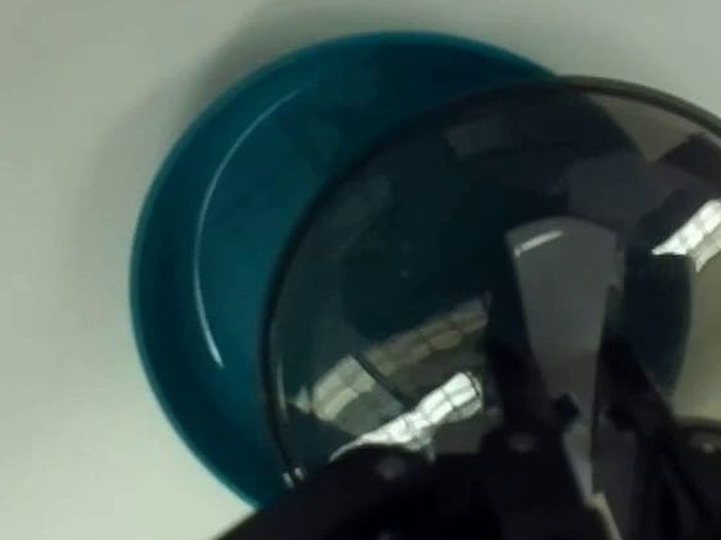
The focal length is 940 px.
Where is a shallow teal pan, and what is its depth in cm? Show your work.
Location: (207, 241)
Opposite edges: (164, 411), (413, 32)
Span in pixels = sqrt((413 - 164)^2 + (411 - 32)^2) = 453 px
Real span: about 10.1 cm
Distance = focal length * real span / span in pixels = 940 * 10.1 / 453 = 21.0 cm
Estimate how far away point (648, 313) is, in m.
0.18
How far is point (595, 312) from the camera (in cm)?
16.8
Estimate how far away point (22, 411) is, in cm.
23.7
